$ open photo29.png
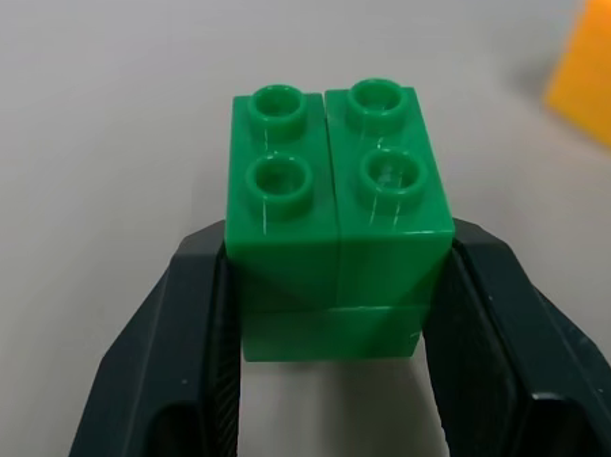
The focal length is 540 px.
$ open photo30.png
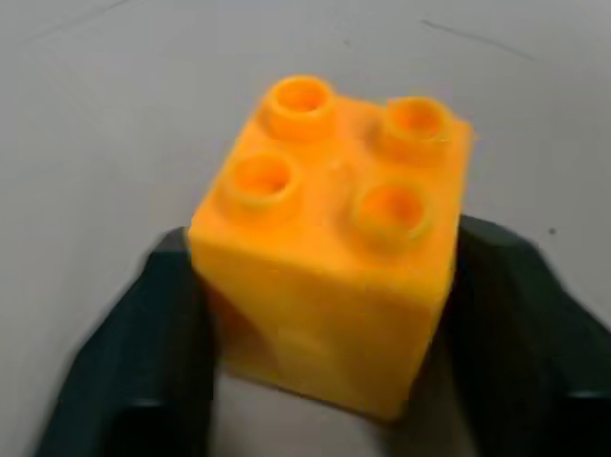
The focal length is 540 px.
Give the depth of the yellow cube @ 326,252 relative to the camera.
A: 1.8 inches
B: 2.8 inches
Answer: B
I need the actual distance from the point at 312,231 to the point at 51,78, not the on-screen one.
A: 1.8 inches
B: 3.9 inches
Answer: B
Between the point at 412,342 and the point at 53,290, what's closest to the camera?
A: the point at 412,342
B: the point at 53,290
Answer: A
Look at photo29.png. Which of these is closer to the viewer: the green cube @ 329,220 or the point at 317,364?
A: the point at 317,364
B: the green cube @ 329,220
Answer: B
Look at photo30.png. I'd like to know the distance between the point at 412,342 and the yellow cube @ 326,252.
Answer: 0.7 inches
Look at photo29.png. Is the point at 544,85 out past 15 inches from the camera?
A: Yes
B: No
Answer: B
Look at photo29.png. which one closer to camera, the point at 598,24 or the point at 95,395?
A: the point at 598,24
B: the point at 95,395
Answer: B
